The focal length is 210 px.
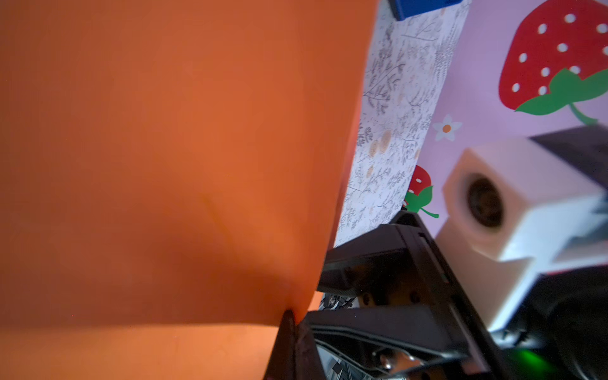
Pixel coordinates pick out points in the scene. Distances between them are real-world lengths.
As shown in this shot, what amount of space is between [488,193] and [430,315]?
0.068m

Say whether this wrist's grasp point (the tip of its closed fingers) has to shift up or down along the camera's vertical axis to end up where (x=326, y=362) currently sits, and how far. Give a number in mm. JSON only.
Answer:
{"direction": "down", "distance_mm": 73}

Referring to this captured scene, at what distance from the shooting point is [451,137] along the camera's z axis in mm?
527

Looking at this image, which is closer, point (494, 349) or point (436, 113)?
point (494, 349)

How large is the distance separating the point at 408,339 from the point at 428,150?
0.580m

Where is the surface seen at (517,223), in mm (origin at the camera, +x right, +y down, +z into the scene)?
(66, 7, 64)

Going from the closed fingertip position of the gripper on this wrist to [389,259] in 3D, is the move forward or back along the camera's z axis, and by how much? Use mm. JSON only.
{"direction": "forward", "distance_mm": 40}

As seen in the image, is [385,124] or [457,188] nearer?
[457,188]

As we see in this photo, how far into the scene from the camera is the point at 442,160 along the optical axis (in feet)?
1.818

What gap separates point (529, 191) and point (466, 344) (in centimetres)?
8.1

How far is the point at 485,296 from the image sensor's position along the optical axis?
0.102 metres

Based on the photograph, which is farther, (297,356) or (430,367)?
(430,367)

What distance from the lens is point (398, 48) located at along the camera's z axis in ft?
0.908

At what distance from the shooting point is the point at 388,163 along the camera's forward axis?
0.406 m

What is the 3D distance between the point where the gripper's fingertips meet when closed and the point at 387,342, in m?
0.054

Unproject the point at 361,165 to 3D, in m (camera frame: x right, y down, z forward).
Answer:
(0.100, -0.045, 0.327)

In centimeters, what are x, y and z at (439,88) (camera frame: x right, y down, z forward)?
(31.2, -22.2, 46.3)

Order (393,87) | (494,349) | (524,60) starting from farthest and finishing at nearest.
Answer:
(524,60) > (393,87) > (494,349)

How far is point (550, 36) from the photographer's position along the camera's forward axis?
15.25 inches

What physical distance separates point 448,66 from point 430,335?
1.778ft

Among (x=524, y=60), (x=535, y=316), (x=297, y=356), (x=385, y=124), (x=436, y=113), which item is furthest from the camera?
(x=436, y=113)

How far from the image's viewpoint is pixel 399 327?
111 mm

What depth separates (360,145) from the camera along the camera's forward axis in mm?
301

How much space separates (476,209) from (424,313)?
6.1cm

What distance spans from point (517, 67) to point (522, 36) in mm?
49

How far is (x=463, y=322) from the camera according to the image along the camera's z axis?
0.361 ft

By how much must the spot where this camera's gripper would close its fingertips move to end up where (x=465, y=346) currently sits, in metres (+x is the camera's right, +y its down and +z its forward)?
(0.081, 0.017, 0.007)
